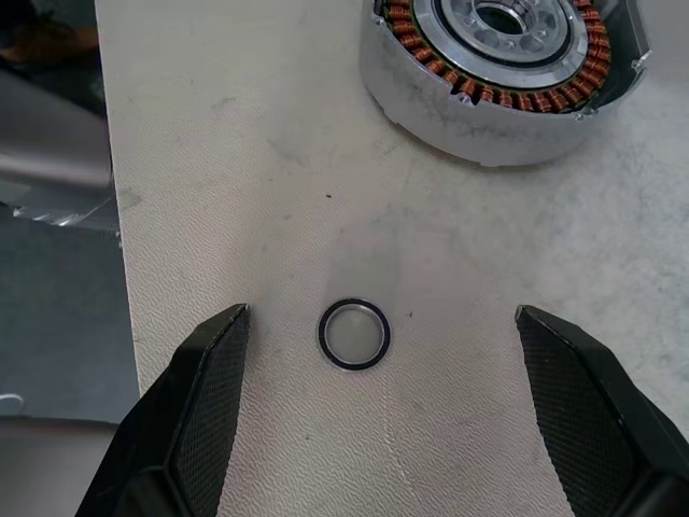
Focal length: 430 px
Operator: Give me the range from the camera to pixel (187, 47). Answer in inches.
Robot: approx. 5.8 inches
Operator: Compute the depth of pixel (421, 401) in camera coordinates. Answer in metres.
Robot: approx. 0.110 metres
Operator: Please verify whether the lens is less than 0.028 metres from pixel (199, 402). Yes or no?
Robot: no
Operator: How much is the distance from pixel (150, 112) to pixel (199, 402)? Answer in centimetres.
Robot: approx. 10.4 centimetres
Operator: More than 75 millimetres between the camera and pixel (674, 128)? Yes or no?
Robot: yes
